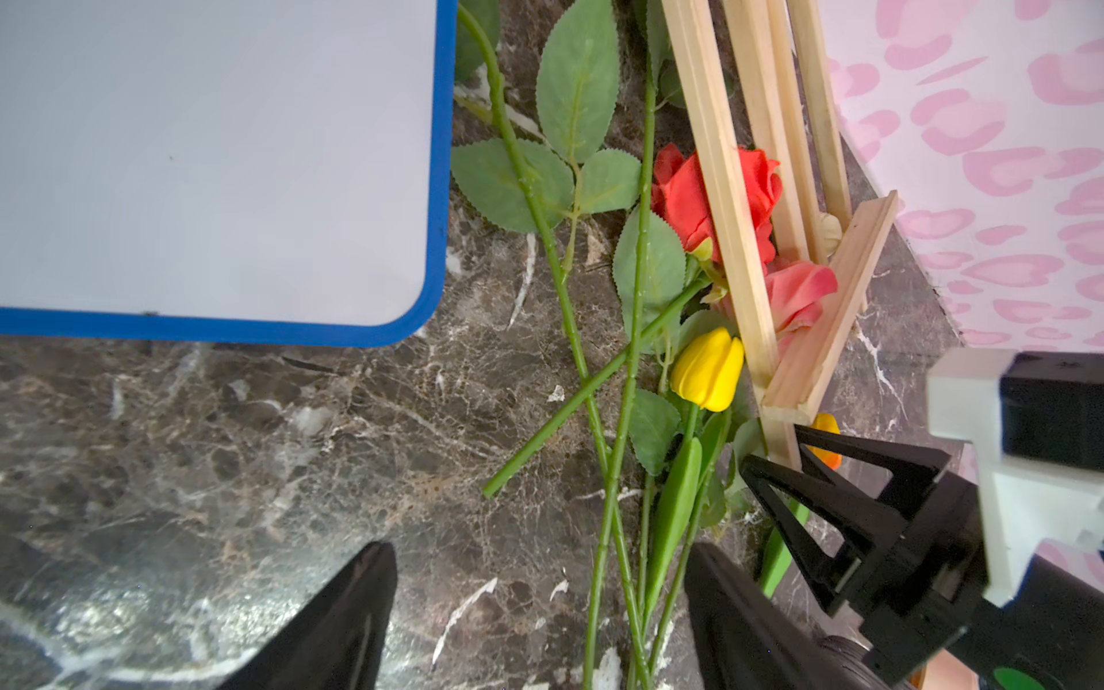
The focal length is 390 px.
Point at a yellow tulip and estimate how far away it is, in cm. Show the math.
Location: (710, 360)
Opposite edges: (697, 404), (719, 327)
Apparent size = sqrt((719 - 697)**2 + (404 - 327)**2) = 80 px
Real size ~ 4.3 cm
Distance = focal length * real size / apparent size = 390 * 4.3 / 80 = 21.0 cm
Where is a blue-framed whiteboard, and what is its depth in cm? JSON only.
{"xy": [224, 140], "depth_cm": 9.6}
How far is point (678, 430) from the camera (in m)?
0.233
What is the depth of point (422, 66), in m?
0.110
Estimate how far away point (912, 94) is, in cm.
32.2
